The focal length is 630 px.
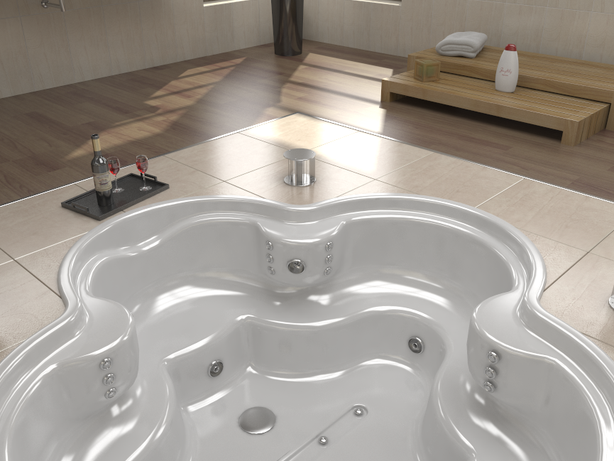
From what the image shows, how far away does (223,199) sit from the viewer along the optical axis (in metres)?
2.73

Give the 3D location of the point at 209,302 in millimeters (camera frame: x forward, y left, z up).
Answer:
(2750, 429, -317)

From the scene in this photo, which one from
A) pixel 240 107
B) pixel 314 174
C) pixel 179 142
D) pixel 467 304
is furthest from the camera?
pixel 240 107

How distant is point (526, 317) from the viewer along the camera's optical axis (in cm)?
201

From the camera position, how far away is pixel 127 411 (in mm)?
2137

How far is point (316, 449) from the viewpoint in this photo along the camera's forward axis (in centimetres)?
235

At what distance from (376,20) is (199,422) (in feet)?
12.9

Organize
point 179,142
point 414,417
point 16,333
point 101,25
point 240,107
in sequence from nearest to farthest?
1. point 16,333
2. point 414,417
3. point 179,142
4. point 240,107
5. point 101,25

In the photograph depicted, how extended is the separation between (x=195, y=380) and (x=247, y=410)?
0.24 meters

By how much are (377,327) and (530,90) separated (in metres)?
1.94

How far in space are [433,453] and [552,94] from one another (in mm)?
2406

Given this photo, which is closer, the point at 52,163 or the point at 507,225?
the point at 507,225

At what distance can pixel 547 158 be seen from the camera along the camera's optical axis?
3.19 meters

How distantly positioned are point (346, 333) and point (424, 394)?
402 millimetres

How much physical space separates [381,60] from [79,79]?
2348 millimetres

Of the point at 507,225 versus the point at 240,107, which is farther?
the point at 240,107

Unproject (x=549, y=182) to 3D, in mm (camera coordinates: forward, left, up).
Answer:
(2917, -1116, 223)

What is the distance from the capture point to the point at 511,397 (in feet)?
6.53

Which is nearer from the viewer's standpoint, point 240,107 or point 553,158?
point 553,158

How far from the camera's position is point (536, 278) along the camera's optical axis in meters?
2.15

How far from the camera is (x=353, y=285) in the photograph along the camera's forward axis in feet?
9.21

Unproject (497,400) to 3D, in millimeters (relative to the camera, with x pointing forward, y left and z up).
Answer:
(2119, -640, -569)

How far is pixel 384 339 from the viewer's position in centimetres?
276
